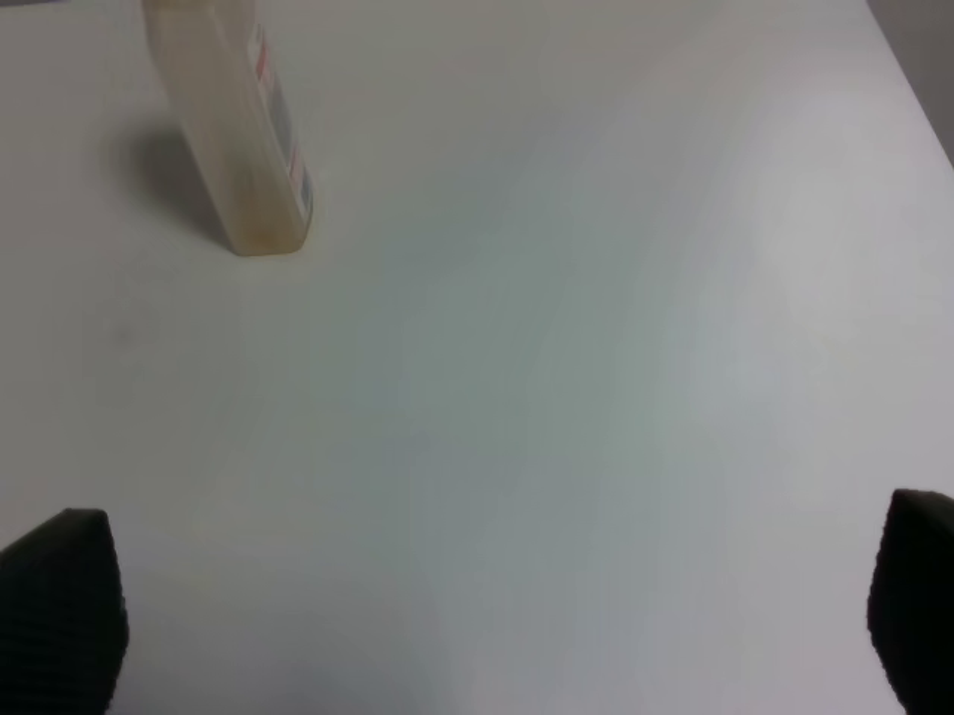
How far apart sideways are the gripper tips and the bottle at pixel (239, 133), and in what direction?
a. left: 11.8 cm
b. right: 11.8 cm
a. left: 11.8 cm
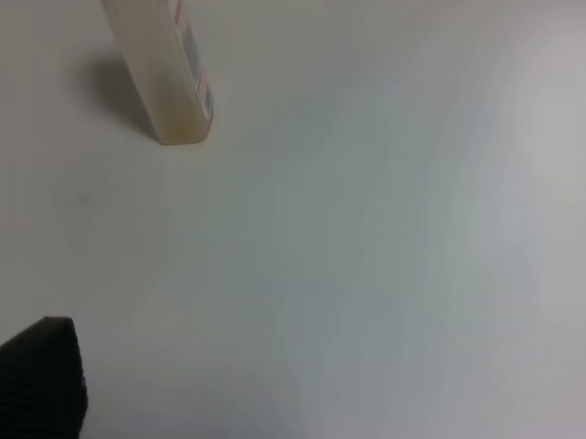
How far apart sideways are the gripper tips and the bottle at pixel (158, 57), and in what direction?
a. left: 12.0 cm
b. right: 12.0 cm
a. left: 12.0 cm
